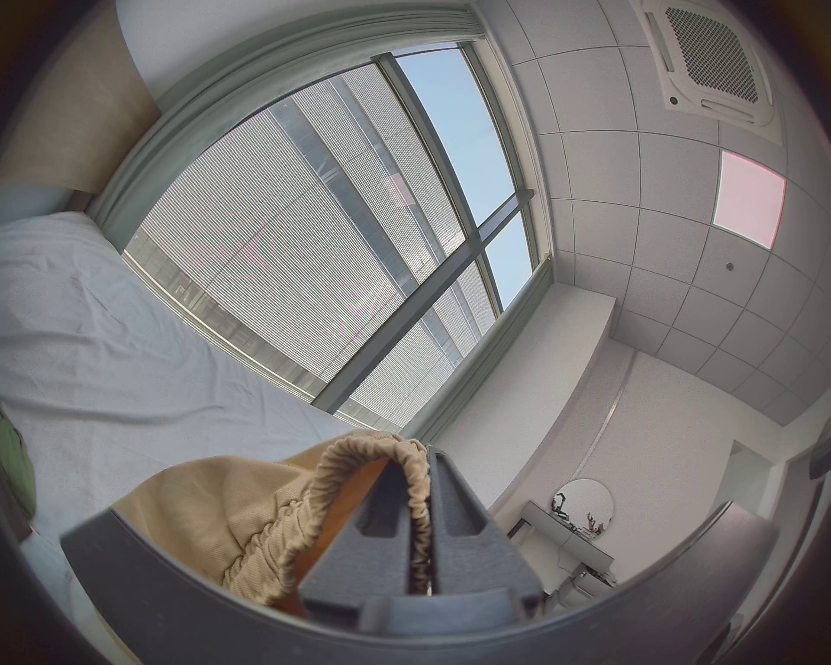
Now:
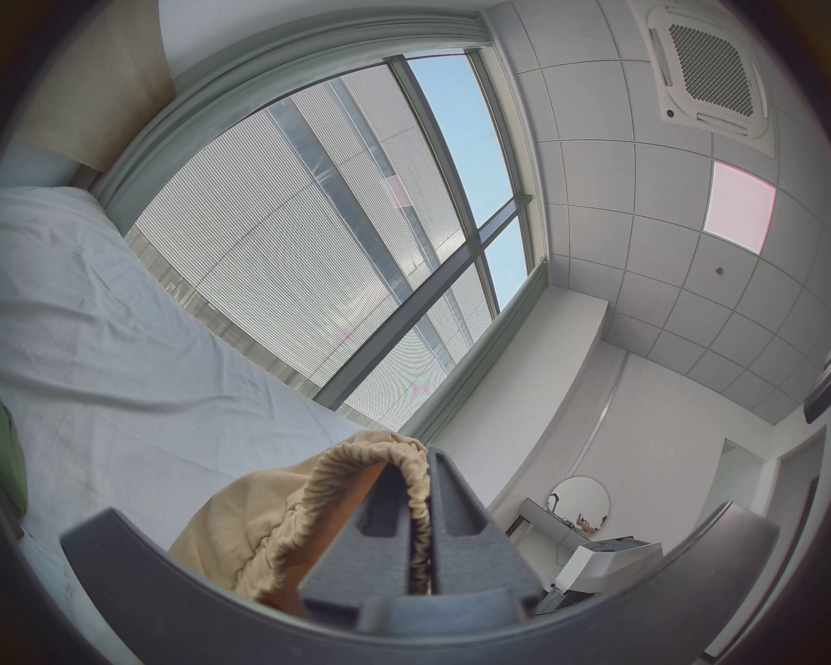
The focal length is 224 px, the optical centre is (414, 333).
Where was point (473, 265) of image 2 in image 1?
[473, 263]
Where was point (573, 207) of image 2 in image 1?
[576, 201]
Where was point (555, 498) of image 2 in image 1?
[561, 497]
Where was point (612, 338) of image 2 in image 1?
[619, 336]
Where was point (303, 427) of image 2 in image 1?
[296, 433]
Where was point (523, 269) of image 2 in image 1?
[527, 266]
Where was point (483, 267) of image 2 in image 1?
[484, 265]
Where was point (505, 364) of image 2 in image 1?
[509, 364]
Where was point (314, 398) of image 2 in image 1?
[314, 400]
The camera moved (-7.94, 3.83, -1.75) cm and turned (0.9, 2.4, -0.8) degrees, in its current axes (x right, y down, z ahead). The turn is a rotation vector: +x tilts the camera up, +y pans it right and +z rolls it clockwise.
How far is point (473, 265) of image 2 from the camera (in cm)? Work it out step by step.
Match in image 1: (473, 263)
Lens distortion: small
Without the rotation = (473, 263) rotated by (-0.9, -2.4, 0.8) degrees = (464, 268)
Parallax in x = 464 - 473 = -9 px, too small to triangulate
Depth ≈ 182.6 cm
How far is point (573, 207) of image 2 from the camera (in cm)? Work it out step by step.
Match in image 1: (576, 201)
Lens distortion: too large to triangulate
Depth ≈ 165.1 cm
